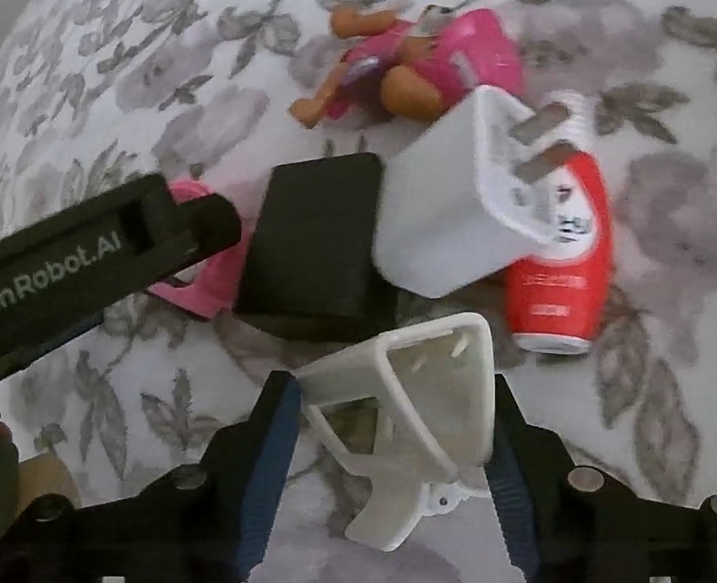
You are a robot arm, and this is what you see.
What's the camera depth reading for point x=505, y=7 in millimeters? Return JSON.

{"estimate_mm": 157}

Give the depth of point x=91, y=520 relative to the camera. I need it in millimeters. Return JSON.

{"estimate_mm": 68}

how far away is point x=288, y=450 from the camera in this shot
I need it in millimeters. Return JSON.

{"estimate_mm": 104}

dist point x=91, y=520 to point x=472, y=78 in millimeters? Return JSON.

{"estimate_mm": 133}

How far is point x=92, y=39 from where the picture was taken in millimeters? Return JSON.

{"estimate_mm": 327}

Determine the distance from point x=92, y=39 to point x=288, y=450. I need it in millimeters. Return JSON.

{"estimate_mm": 386}

